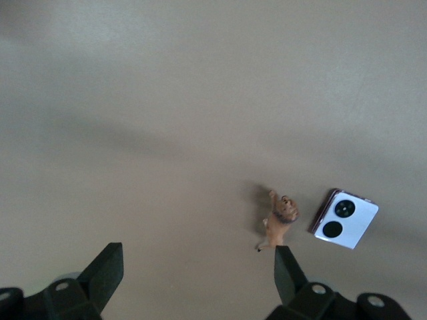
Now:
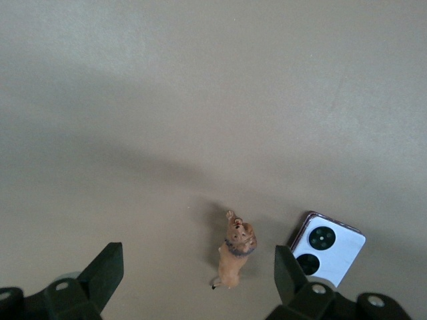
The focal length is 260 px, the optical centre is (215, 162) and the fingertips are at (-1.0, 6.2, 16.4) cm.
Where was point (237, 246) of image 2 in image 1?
[287, 216]
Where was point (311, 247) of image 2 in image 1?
[336, 215]
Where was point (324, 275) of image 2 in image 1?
[346, 236]
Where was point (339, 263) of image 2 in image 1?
[357, 227]
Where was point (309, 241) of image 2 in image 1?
[335, 211]
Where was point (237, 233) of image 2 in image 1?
[286, 207]
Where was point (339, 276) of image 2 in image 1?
[358, 237]
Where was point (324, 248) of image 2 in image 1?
[346, 216]
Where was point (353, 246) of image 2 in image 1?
[368, 214]
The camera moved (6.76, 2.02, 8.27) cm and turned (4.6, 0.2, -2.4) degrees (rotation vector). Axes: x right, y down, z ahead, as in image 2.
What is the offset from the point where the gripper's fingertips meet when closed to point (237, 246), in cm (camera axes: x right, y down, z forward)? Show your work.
In image 1: (287, 216)
Lens distortion: small
Corrected for the turn = (287, 216) rotated by (-4.6, -0.2, 2.4) degrees = (285, 241)
Disparity in x = 285 − 237 = 48 px
Pixels from centre = 285 − 215 = 70 px
Depth = (focal length × move right − pixels from centre × move ahead) ÷ disparity = (260 × 6.76 − 70 × 8.27) ÷ 48 = (1757.6 − 578.9) ÷ 48 = 1178.7 ÷ 48 = 24.6 cm
Right of the camera = (x − centre x) × depth ÷ focal length = (237 − 215) × 24.6 ÷ 260 = 2.1 cm
Down from the camera = (y − centre y) × depth ÷ focal length = (246 − 162) × 24.6 ÷ 260 = 7.9 cm
From the fingertips = (right, down, depth) − fingertips = (2.1, 7.9, 24.6) − (-1.0, 6.2, 16.4) = (3.1, 1.7, 8.2) cm
Between the fingers? no
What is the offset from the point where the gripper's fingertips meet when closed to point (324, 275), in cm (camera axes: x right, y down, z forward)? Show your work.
In image 1: (346, 236)
Lens distortion: small
Corrected for the turn = (346, 236) rotated by (-4.6, -0.2, 2.4) degrees = (345, 265)
Disparity in x = 345 − 324 = 21 px
Pixels from centre = 345 − 215 = 130 px
Depth = (focal length × move right − pixels from centre × move ahead) ÷ disparity = (260 × 6.76 − 130 × 8.27) ÷ 21 = (1757.6 − 1075.1) ÷ 21 = 682.5 ÷ 21 = 32.5 cm
Right of the camera ≈ 13.8 cm
Down from the camera ≈ 14.2 cm
From the fingertips = (right, down, depth) − fingertips = (13.8, 14.2, 32.5) − (-1.0, 6.2, 16.4) = (14.8, 8.0, 16.1) cm
Between the fingers? no
